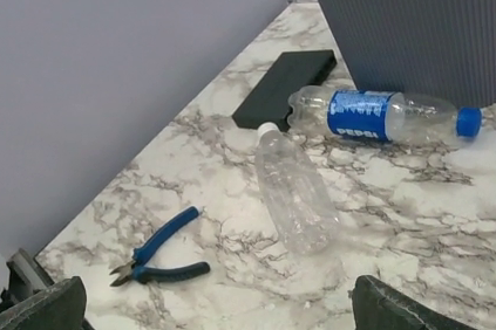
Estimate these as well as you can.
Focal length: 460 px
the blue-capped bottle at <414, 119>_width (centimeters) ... 5.4
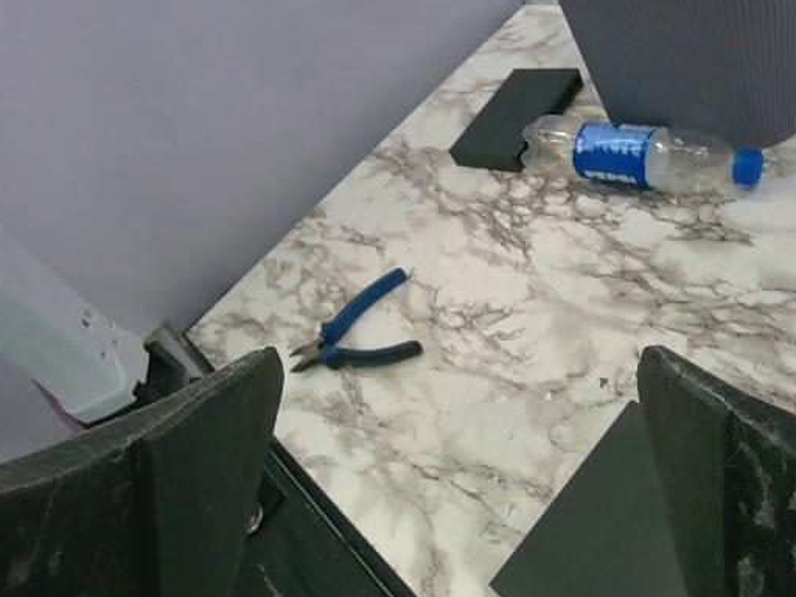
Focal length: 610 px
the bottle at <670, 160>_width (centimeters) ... 5.5
